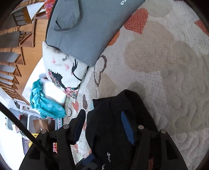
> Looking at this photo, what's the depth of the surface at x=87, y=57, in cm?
~30 centimeters
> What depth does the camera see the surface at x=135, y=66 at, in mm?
~137 millimeters
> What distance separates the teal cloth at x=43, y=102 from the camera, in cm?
~61 centimeters
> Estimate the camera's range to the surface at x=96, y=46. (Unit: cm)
~26 centimeters
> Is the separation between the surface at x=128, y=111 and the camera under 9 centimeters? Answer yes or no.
No
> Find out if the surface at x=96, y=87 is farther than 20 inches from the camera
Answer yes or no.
No
